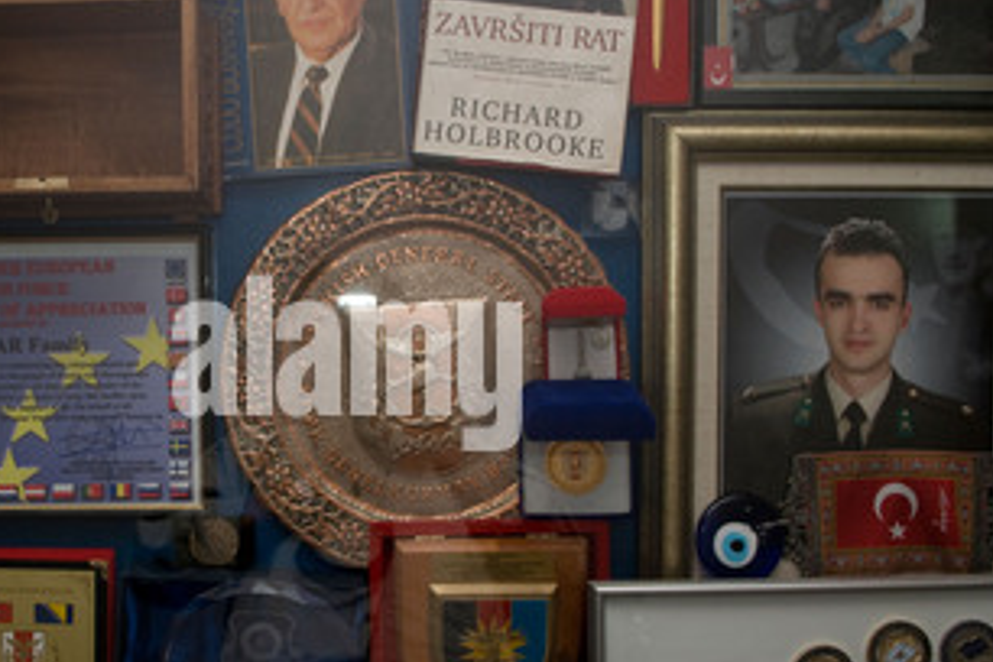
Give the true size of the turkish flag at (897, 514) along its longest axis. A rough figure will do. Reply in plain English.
Physically, the turkish flag at (897, 514) is about 98 millimetres in length.
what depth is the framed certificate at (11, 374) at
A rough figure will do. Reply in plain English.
The range from the camera to the framed certificate at (11, 374) is 817 millimetres.
